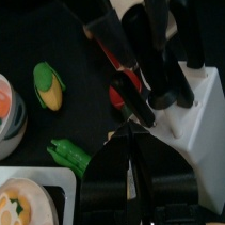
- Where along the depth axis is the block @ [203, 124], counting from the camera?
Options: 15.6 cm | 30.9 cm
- 15.6 cm
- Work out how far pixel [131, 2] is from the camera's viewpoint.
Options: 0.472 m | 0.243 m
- 0.243 m
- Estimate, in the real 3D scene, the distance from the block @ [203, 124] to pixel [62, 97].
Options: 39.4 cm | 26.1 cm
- 26.1 cm
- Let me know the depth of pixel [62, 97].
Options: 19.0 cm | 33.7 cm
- 33.7 cm
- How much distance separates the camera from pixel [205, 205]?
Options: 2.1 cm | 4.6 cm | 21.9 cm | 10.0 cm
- 21.9 cm
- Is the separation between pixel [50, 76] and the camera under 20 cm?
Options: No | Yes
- No
